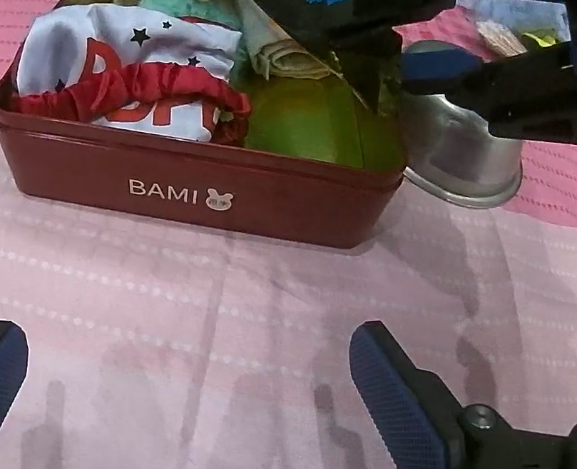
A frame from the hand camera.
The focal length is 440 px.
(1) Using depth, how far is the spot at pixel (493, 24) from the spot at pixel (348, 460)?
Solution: Around 37.7 centimetres.
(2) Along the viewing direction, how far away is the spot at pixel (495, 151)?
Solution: Around 23.0 centimetres.
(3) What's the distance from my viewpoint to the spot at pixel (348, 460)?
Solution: Around 15.3 centimetres.
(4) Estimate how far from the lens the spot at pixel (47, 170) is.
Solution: Around 16.0 centimetres.
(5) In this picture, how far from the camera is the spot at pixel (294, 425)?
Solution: Around 15.6 centimetres.
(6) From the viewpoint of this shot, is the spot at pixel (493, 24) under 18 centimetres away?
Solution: No.
